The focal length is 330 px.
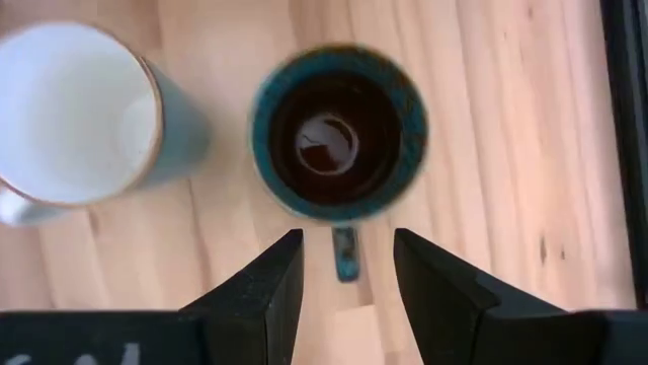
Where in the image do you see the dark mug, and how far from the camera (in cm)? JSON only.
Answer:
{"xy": [339, 132], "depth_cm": 28.6}

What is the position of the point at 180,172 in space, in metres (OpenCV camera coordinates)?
(-0.111, -0.009, 0.252)

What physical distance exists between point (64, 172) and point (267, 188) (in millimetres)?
104

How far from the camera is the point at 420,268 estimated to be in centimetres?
8.4

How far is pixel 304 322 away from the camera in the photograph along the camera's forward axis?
1.002 ft

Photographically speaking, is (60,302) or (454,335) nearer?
(454,335)

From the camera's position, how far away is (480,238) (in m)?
0.304

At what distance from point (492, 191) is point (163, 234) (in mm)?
299

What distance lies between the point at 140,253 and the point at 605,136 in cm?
43.9

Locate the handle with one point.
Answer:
[345,252]

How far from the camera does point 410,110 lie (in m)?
0.183

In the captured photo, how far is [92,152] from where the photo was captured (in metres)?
0.168

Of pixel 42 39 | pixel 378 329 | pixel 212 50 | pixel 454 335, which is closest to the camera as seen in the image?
pixel 454 335

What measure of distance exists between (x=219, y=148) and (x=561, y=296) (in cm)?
35.0

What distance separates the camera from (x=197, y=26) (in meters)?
0.277

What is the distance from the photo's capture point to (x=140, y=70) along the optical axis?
167 mm

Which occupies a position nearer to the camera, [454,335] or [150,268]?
[454,335]

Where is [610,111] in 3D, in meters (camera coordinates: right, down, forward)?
(0.266, -0.068, 0.303)

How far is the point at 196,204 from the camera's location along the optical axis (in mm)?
288
